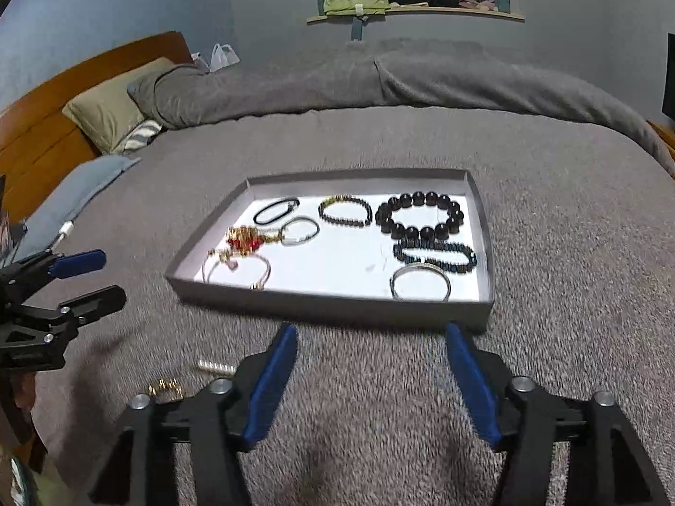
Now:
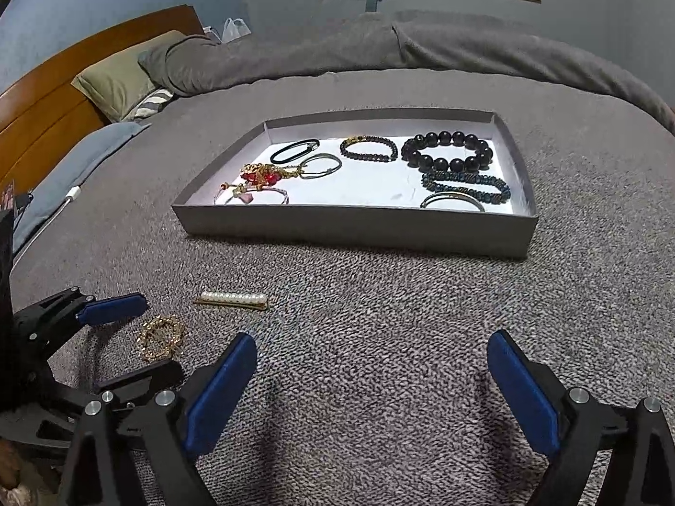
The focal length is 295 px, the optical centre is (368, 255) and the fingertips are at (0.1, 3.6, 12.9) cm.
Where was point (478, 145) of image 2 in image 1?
[450, 207]
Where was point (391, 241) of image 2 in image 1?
[361, 320]
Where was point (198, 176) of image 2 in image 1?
[187, 241]
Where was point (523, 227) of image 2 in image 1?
[480, 310]
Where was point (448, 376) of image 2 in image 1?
[404, 444]
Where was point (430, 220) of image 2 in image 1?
[396, 307]
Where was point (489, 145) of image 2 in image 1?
[460, 207]
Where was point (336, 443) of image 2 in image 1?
[316, 492]
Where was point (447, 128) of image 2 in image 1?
[421, 188]
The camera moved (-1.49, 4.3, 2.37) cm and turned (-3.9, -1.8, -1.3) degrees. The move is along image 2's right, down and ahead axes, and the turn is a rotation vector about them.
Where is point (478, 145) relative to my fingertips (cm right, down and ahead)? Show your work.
Same point in image 1: (450, 207)
Lens distortion: too large to triangulate
Depth by eye ≈ 27.3 cm
Right of the camera ≈ 11.3 cm
Down from the camera ≈ -11.2 cm
Offset = (right, down, depth) − fingertips = (11.3, -11.2, 27.3) − (0.1, 3.6, 12.9) = (11.2, -14.8, 14.4) cm
Between the fingers? no
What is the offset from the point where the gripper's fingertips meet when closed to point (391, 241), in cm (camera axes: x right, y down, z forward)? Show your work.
Same point in image 1: (361, 320)
Lens distortion: small
Without the rotation = (361, 320) rotated by (3.9, 1.8, 1.3) degrees = (369, 299)
Parallax in y = 299 − 241 = 58 px
Pixels from centre = 299 − 255 = 44 px
Depth = (focal length × move down − pixels from centre × move ahead) / parallax = (295 × 4.3 − 44 × 2.37) / 58 = (1268.5 − 104.28) / 58 = 1164.22 / 58 = 20.1 cm
Right of the camera = (x − centre x) × depth / focal length = (391 − 368) × 20.1 / 295 = 1.6 cm
Down from the camera = (y − centre y) × depth / focal length = (241 − 255) × 20.1 / 295 = -1.0 cm
Offset = (right, down, depth) − fingertips = (1.6, -1.0, 20.1) − (0.1, 3.6, 12.9) = (1.5, -4.6, 7.2) cm
Between the fingers? no
